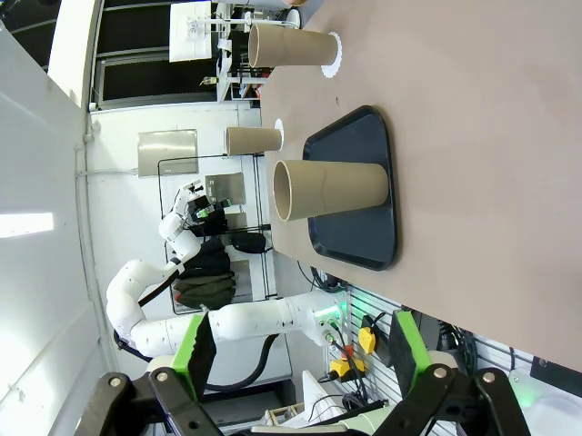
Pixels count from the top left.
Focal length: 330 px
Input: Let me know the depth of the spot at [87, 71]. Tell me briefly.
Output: That's 128.3 inches.
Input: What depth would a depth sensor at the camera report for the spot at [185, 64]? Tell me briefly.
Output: 154.2 inches from the camera.
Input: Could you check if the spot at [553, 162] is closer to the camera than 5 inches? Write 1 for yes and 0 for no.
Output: 0
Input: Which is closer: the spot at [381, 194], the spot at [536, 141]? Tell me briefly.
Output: It looks like the spot at [536, 141] is nearer.
